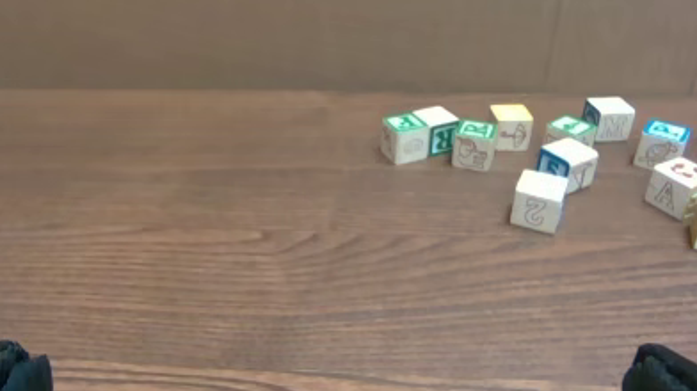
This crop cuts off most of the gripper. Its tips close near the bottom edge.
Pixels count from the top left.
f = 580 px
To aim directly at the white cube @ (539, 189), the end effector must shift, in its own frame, down.
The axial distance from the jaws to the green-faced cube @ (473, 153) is 35.1 cm.
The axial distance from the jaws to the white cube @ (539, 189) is 27.1 cm.
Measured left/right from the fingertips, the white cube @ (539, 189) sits 15.1 cm to the right.
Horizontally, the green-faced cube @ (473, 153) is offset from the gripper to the right.
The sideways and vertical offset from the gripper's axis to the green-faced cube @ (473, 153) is 12.8 cm to the right and 11.9 cm down.
